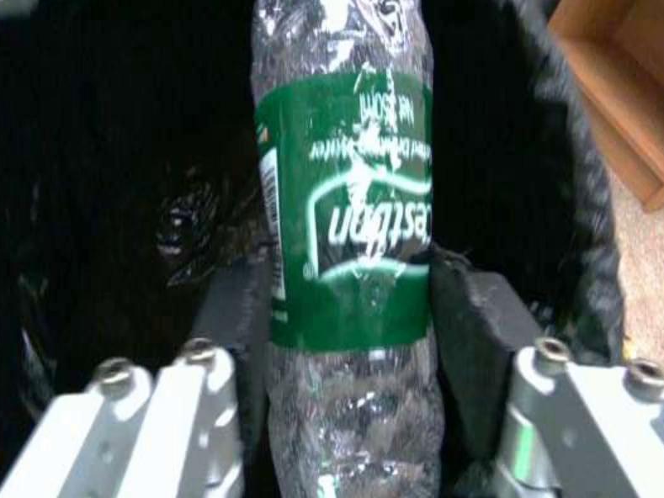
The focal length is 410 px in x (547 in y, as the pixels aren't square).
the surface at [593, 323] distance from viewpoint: 148 mm
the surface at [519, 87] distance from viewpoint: 155 mm
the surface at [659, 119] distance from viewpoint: 1002 mm
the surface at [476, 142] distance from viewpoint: 178 mm
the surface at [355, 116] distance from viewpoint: 108 mm
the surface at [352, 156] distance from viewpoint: 108 mm
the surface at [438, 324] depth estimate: 120 mm
